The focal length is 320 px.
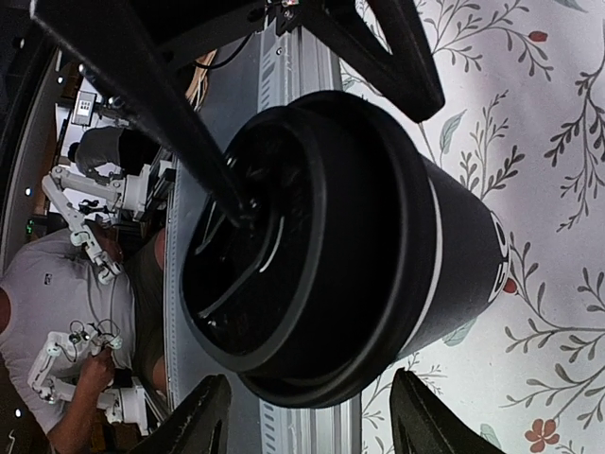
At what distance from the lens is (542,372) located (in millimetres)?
109

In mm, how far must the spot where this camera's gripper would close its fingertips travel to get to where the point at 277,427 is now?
221

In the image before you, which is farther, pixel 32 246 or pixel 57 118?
pixel 57 118

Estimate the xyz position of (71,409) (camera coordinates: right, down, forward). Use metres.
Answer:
(-0.615, 0.487, 0.600)

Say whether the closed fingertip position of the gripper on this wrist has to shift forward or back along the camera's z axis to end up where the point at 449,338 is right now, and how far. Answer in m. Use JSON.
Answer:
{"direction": "forward", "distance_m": 0.060}

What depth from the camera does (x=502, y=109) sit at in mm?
140

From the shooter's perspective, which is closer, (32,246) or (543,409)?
(543,409)

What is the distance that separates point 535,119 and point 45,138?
16.258 feet

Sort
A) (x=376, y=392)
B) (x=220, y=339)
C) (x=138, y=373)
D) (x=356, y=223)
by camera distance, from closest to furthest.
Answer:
1. (x=356, y=223)
2. (x=220, y=339)
3. (x=376, y=392)
4. (x=138, y=373)

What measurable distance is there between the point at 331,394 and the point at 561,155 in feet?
0.467

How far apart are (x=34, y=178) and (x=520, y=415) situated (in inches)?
193.61

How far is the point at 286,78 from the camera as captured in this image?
1.043ft

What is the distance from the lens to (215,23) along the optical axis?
0.102m

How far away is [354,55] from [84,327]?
3.441ft

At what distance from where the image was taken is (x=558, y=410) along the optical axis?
0.097m

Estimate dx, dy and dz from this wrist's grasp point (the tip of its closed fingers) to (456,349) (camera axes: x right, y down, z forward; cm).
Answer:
(7.9, 1.3, 5.5)

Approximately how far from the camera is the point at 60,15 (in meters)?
0.046

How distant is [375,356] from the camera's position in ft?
0.197

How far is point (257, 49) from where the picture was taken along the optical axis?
40.0 cm

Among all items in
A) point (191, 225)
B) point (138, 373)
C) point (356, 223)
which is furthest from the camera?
point (138, 373)

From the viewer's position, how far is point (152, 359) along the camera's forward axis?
78.6 centimetres

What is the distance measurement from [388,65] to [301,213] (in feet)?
0.207

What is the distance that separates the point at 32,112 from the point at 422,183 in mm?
5051

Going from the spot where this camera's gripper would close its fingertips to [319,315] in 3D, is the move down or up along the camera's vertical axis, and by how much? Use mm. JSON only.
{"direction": "up", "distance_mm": 35}

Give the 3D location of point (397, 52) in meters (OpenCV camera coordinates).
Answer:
(0.028, -0.051, 0.083)

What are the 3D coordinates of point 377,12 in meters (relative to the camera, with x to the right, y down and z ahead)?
(0.022, -0.062, 0.079)

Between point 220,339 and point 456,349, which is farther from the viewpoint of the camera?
point 456,349
